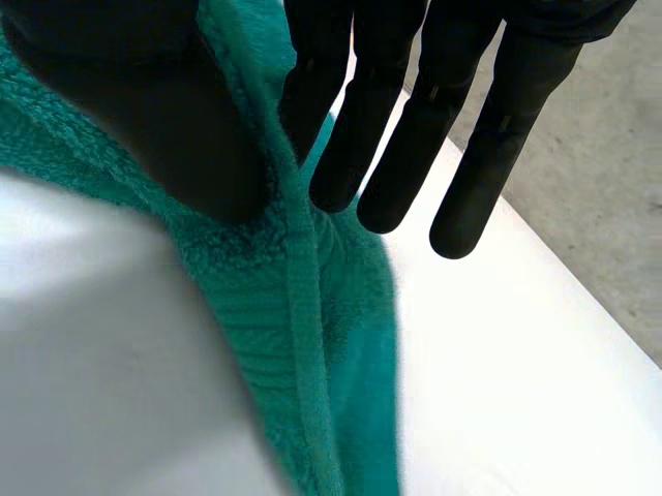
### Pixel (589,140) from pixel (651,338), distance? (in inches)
8.9 in

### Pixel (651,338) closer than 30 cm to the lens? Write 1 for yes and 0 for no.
0

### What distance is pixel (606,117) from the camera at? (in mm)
423 mm

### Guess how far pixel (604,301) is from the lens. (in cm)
46.2 cm

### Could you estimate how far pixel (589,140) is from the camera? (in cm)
43.7 cm

